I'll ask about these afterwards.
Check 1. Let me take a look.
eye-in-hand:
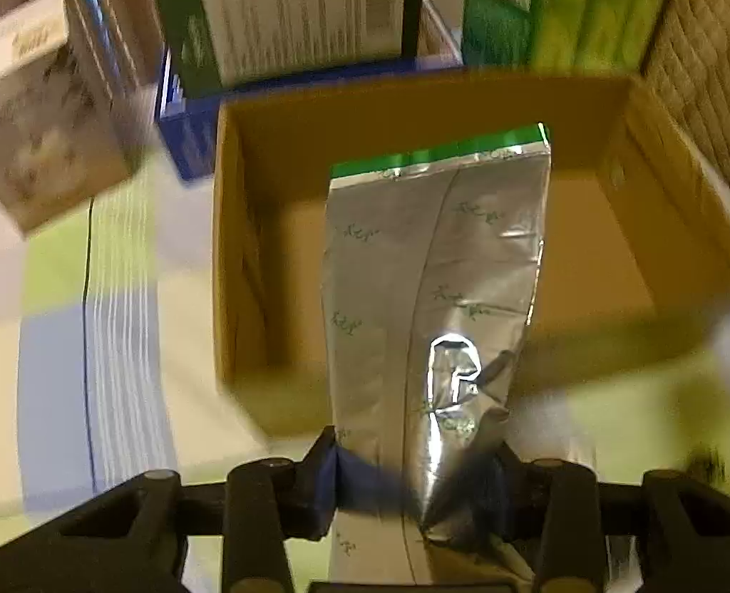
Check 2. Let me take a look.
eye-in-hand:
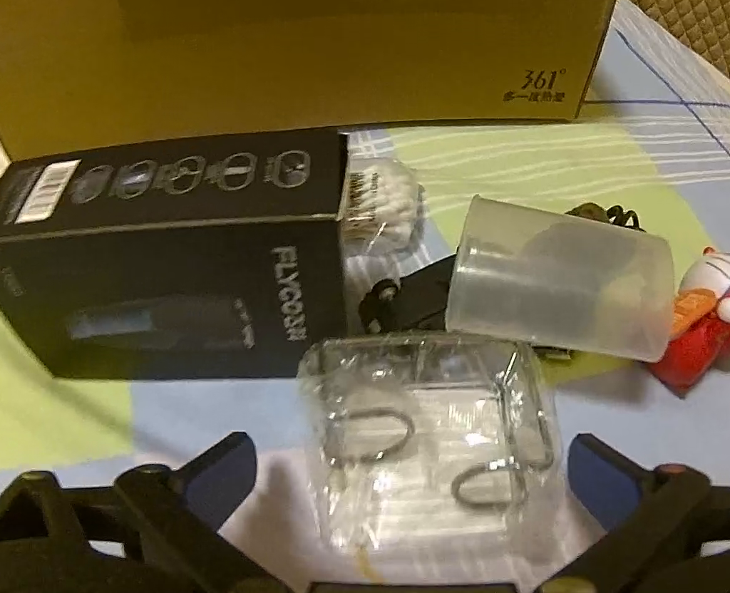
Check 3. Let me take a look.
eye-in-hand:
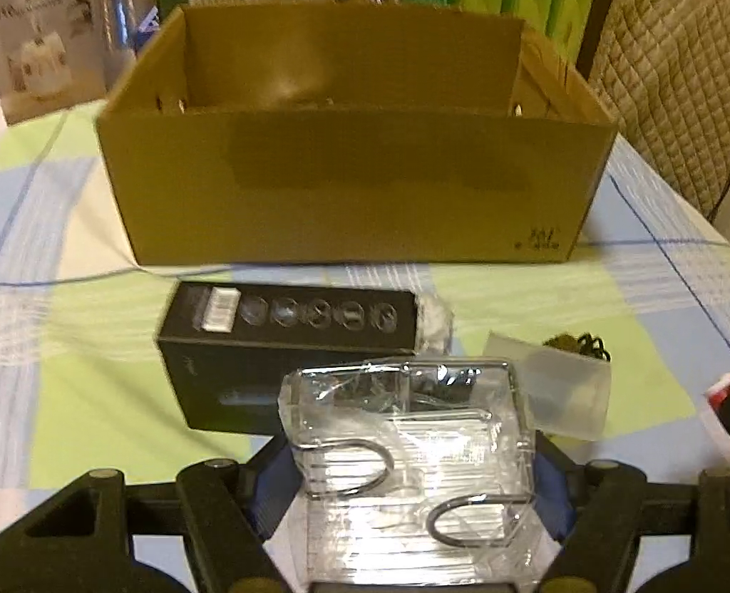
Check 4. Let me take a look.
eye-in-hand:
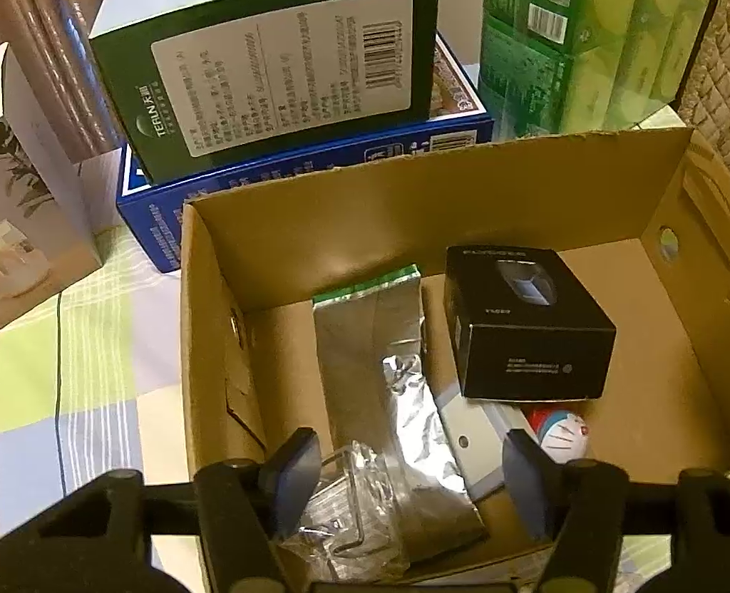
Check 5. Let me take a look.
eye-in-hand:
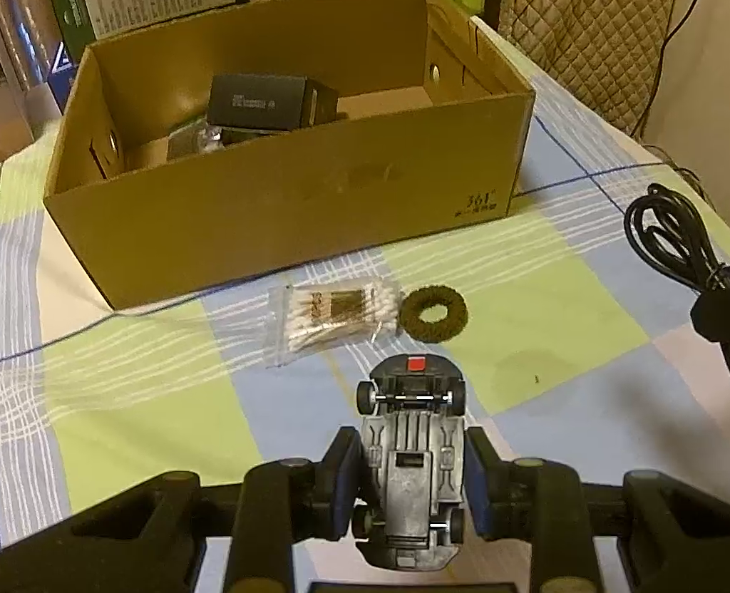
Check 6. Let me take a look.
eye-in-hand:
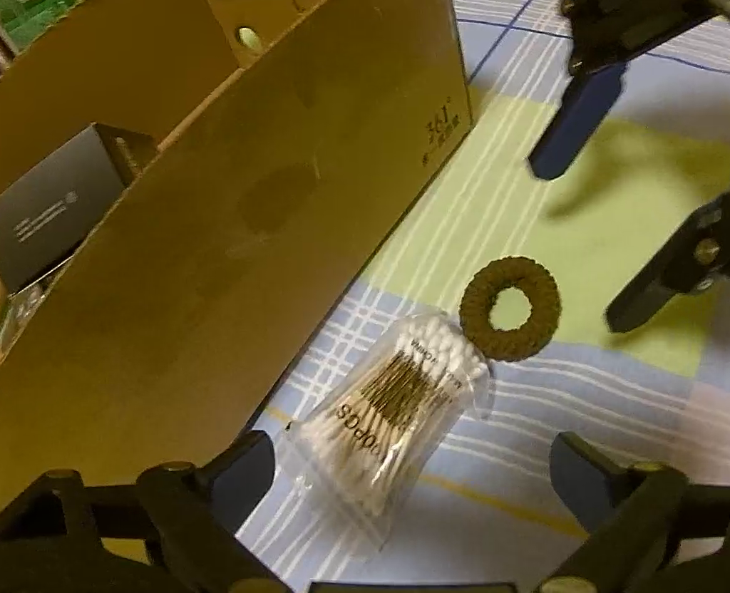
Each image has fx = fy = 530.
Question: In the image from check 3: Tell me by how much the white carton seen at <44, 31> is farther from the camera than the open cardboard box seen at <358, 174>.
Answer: around 12.7 centimeters

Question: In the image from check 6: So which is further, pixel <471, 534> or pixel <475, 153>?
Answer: pixel <475, 153>

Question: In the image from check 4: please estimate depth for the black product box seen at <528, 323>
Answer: around 25.2 centimeters

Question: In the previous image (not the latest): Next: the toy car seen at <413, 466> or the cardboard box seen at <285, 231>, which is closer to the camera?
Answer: the toy car

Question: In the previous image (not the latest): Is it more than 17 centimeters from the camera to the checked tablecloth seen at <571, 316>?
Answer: yes

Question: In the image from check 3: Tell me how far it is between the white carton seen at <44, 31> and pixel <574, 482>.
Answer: around 62.8 centimeters

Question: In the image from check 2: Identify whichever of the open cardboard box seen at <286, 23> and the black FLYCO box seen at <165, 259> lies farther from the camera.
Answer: the open cardboard box

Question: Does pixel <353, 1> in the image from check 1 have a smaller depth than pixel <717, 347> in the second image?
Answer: no

